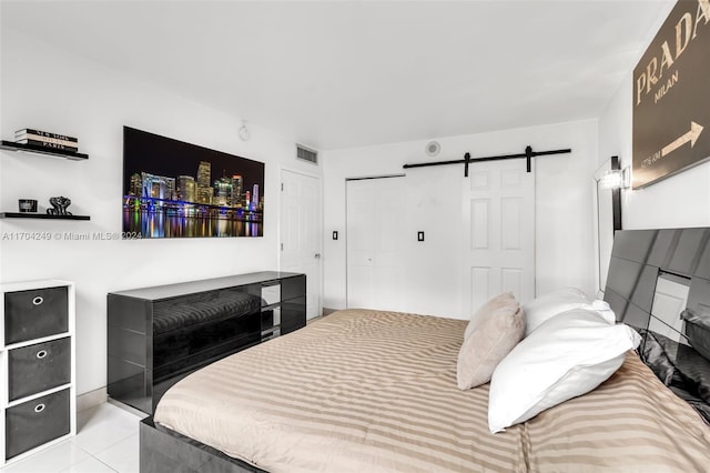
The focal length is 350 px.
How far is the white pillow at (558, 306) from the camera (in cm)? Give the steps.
Endpoints: (525, 333), (592, 300)
Physical size ≈ 36.6 cm
Apparent size = √((592 − 525)² + (333 − 300)²) = 75 px
Distance from the camera = focal length × physical size ÷ apparent size = 350 × 36.6 ÷ 75 = 170.8 cm
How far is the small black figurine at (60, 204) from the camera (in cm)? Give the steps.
Endpoints: (47, 213), (71, 213)
Physical size ≈ 15.8 cm
Apparent size = 71 − 47 = 24 px
Distance from the camera = focal length × physical size ÷ apparent size = 350 × 15.8 ÷ 24 = 230.4 cm
